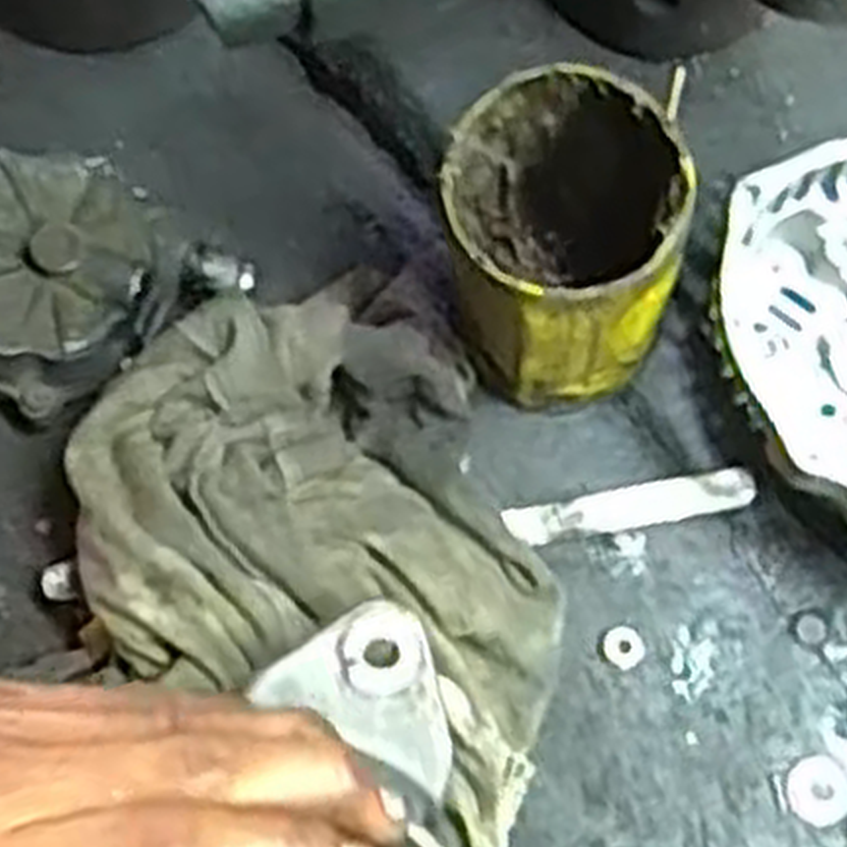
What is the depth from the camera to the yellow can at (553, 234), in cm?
47.8
